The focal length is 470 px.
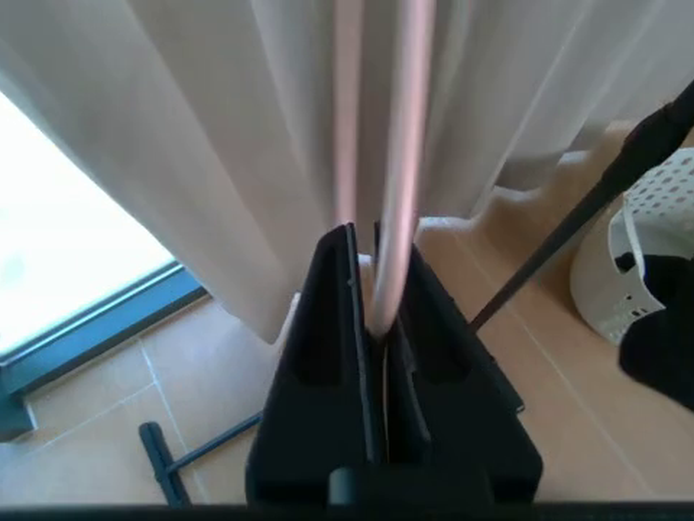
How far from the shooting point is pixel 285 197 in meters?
0.684

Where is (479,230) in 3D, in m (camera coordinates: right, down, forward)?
(0.345, -0.079, 1.256)

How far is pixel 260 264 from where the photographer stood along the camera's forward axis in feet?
2.821

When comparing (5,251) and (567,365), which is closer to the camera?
(5,251)

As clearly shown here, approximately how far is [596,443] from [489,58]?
85.8cm

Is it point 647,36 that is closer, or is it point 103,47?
point 103,47

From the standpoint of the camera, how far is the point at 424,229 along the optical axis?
4.127ft

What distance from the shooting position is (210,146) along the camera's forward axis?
0.553m

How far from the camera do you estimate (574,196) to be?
1279 mm

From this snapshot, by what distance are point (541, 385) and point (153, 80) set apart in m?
1.035

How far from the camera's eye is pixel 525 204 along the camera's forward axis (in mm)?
1277

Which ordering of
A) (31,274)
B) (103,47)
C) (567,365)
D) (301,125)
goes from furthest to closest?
(567,365), (31,274), (301,125), (103,47)

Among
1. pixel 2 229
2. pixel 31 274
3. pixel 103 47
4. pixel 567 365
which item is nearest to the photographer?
pixel 103 47

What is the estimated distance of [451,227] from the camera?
1.261 meters

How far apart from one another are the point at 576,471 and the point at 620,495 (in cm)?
9.5

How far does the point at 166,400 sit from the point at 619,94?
1266mm

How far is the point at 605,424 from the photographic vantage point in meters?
1.078

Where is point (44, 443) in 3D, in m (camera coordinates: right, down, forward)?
(-0.726, 0.438, 1.101)

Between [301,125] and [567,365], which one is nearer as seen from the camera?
[301,125]

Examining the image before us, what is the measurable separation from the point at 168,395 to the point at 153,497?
0.222 meters

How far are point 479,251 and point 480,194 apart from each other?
18.6 centimetres

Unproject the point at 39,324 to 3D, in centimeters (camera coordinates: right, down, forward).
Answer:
(-73.2, 15.3, 109.5)

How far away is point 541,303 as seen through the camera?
118.4cm
